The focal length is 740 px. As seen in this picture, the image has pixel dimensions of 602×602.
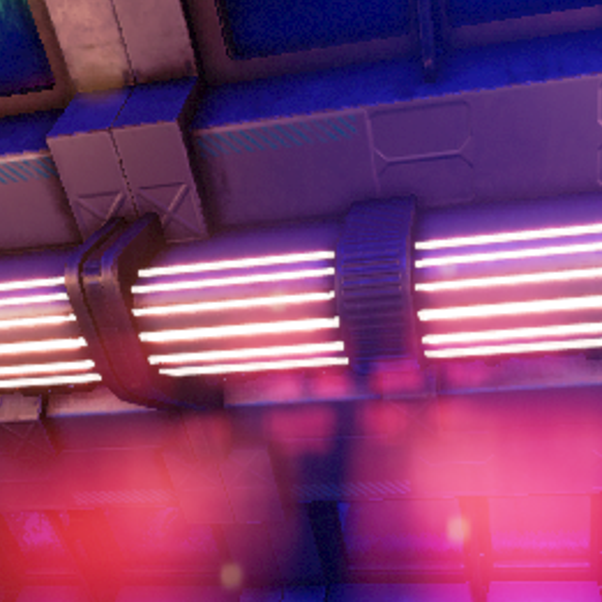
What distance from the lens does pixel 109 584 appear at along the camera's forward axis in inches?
298

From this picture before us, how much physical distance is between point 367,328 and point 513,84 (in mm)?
1615

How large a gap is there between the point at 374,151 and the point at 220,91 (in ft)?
3.85

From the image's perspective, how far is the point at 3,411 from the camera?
238 inches

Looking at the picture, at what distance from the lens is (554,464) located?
531cm

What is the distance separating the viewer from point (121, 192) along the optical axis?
4.91m

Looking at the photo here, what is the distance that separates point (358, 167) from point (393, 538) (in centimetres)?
386

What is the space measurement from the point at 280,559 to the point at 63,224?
367 cm

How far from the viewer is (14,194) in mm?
5221

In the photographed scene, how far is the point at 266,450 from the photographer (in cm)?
561

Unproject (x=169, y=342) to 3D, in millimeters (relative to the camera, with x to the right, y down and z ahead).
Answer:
(-766, 278, 4474)

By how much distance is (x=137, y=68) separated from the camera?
5116mm

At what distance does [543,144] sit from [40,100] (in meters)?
3.41

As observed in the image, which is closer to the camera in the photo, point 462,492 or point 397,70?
point 397,70

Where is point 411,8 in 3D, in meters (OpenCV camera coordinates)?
(0.70, -1.74, 4.73)

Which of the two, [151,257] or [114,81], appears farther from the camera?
[114,81]

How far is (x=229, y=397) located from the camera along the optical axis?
223 inches

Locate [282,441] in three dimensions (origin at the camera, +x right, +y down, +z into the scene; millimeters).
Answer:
(-129, 1131, 5710)

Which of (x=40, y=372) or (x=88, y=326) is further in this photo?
(x=40, y=372)

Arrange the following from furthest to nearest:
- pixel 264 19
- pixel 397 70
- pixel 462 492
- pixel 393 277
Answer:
1. pixel 462 492
2. pixel 264 19
3. pixel 397 70
4. pixel 393 277

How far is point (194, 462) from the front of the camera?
5593mm

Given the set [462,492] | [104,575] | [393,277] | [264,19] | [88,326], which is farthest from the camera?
[104,575]

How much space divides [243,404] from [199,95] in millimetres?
2183
